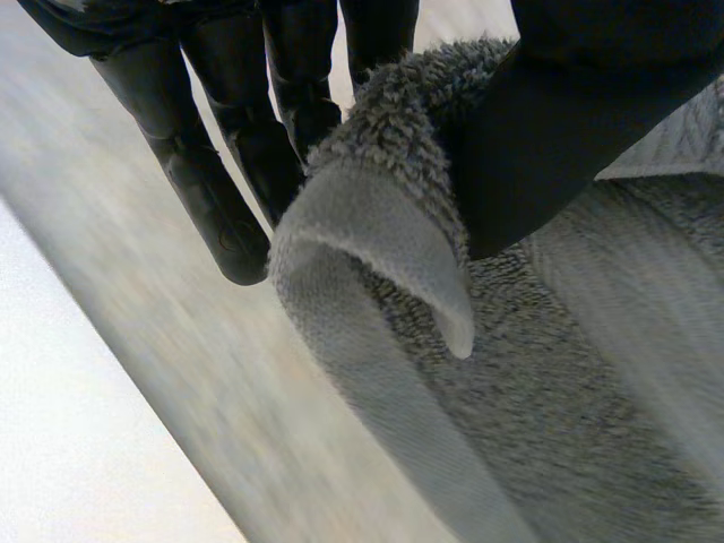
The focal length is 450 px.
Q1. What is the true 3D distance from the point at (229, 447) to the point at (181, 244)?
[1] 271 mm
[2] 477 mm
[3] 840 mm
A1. [1]

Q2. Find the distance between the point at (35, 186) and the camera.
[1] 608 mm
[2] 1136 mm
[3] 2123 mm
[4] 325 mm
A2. [1]

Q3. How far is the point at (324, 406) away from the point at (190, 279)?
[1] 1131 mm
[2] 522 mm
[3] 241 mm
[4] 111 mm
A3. [3]

